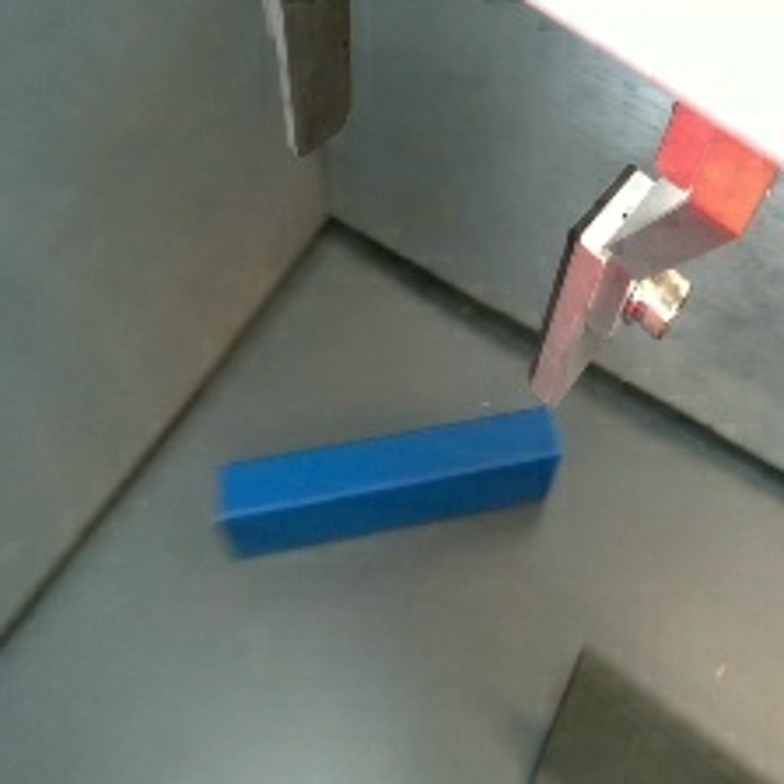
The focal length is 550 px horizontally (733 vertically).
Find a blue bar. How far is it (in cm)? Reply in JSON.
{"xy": [390, 484], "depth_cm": 23.5}
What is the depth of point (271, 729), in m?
0.219
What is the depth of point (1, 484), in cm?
23.3
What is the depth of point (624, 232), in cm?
10.5
